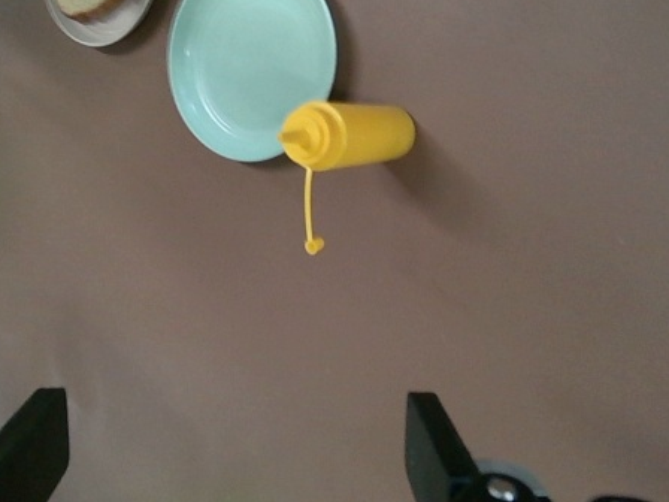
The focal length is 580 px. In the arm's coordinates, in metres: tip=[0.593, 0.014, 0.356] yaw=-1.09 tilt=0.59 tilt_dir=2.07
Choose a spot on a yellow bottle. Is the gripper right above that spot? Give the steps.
Yellow bottle: at (348, 135)
Spot straight below the gripper: (513, 218)
Offset right in the image ≈ -0.085 m
Offset up in the image ≈ 0.069 m
Image right, in the arm's axes = (cos(yaw), sin(yaw)) = (cos(-1.09), sin(-1.09)) = (0.462, -0.887)
Image up, in the arm's axes = (-sin(yaw), cos(yaw)) = (0.887, 0.462)
Move = offset right × image right + offset up × image up = -0.085 × (0.462, -0.887) + 0.069 × (0.887, 0.462) = (0.022, 0.107) m
Target = tip + move = (0.593, 0.014) + (0.022, 0.107) = (0.615, 0.121) m
Distance to move = √(0.022² + 0.107²) = 0.109 m
Lined up (within 0.02 m)? 0.109 ≥ 0.02, so no
